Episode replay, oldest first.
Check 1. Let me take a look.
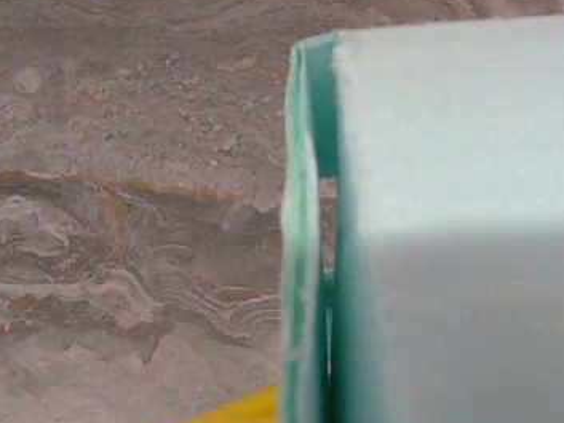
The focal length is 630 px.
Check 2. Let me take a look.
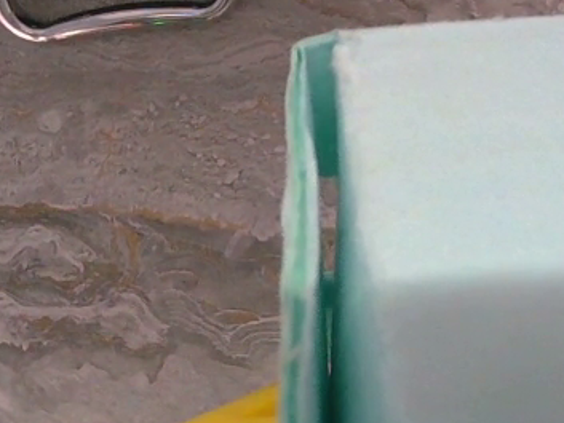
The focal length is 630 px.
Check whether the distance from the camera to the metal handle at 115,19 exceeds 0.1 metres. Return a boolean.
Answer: True
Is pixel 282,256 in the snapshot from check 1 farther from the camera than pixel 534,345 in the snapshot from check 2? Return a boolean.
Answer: True
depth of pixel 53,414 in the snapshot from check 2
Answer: 0.262 metres
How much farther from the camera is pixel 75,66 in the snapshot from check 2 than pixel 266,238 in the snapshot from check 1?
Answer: 0.038 metres
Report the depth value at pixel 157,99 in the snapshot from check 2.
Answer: 0.264 metres
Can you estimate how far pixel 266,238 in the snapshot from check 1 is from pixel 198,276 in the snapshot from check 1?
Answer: 0.029 metres
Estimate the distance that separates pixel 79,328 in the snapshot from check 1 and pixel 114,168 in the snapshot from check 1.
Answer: 0.061 metres
